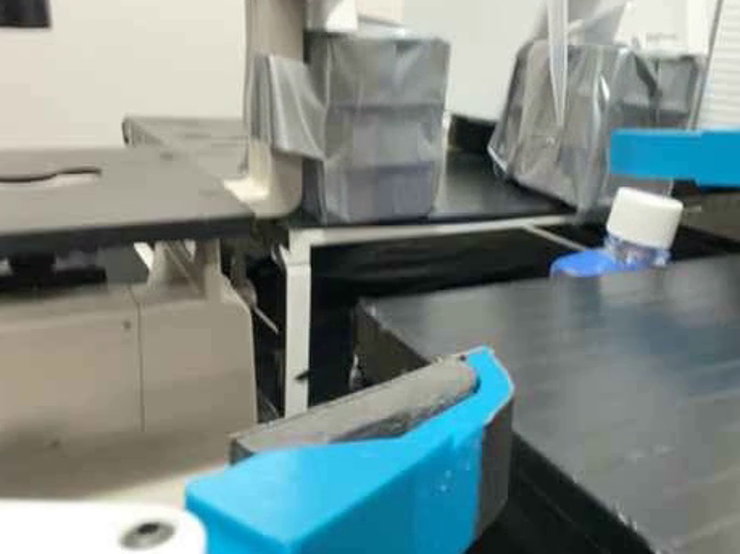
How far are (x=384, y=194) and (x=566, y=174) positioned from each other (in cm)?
16.1

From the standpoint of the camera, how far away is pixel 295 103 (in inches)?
15.79

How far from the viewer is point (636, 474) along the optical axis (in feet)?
0.677

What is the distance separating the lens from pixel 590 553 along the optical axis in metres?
0.198

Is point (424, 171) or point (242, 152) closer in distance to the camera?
point (424, 171)

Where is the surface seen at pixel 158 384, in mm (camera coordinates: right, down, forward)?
(-115, 59, 392)

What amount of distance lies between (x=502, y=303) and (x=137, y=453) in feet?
0.710

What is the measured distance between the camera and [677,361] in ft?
0.932

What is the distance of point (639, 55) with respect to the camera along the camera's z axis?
0.480m

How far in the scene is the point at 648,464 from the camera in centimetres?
21.1

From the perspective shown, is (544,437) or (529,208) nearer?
(544,437)

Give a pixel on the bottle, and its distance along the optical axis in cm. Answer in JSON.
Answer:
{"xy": [644, 221], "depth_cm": 41.8}

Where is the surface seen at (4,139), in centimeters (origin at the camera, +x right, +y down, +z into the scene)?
(-50.6, -19.2, 101.4)

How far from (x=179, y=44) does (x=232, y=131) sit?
13.70 inches

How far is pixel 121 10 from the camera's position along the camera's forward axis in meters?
1.014

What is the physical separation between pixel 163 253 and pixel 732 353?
0.322 m

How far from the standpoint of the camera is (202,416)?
40.8 cm

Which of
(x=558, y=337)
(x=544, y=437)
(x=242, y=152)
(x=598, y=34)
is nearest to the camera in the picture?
(x=544, y=437)
